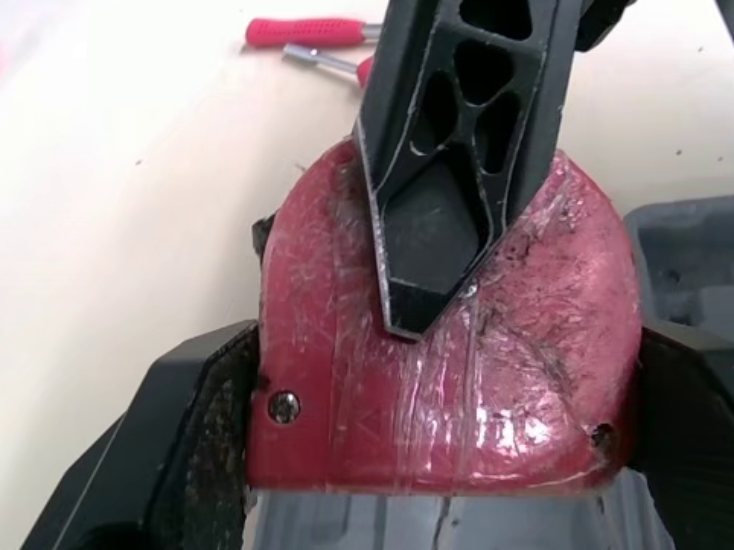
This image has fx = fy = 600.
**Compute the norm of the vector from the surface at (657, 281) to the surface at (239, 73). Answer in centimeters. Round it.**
Approx. 33 centimetres

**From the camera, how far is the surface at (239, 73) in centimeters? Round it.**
Approx. 44 centimetres

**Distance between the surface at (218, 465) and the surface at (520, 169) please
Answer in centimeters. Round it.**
Approx. 6 centimetres

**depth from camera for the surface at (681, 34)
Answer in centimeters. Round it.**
Approx. 32 centimetres

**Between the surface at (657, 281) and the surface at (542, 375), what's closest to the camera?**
The surface at (542, 375)

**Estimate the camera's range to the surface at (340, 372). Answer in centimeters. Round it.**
Approx. 8 centimetres

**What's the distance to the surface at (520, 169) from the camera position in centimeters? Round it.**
Approx. 8 centimetres

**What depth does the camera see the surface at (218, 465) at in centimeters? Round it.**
Approx. 7 centimetres

